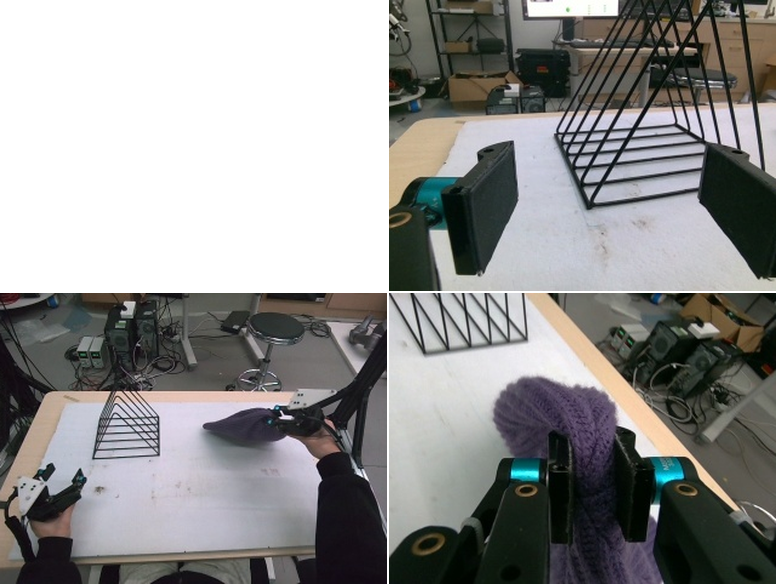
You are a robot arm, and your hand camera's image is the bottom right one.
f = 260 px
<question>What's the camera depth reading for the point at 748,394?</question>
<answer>158.8 cm</answer>
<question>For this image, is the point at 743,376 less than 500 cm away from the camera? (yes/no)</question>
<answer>Yes</answer>
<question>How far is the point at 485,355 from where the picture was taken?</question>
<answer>36.4 cm</answer>
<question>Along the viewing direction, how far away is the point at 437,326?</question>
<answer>36.4 cm</answer>
